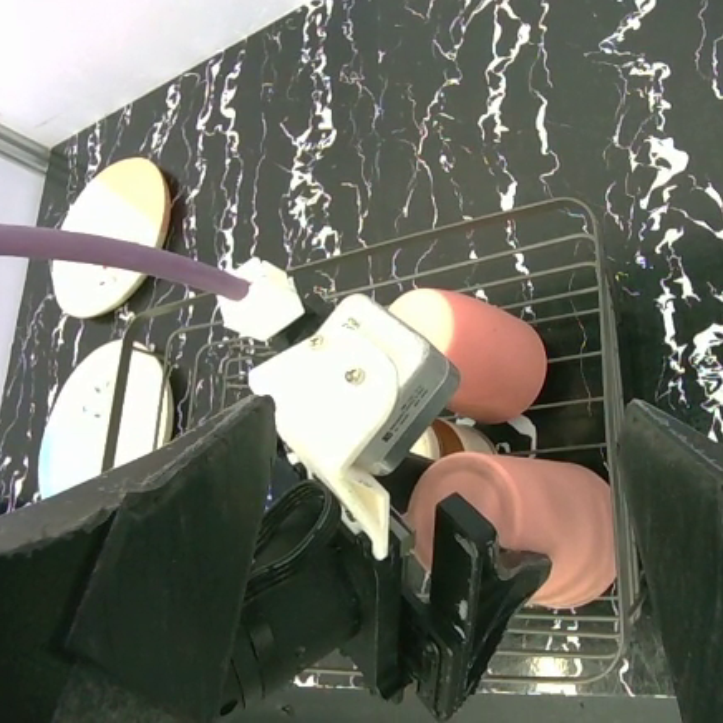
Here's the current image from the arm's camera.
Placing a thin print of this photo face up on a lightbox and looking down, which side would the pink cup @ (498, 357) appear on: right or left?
Right.
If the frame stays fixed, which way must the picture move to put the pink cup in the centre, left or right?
Left.
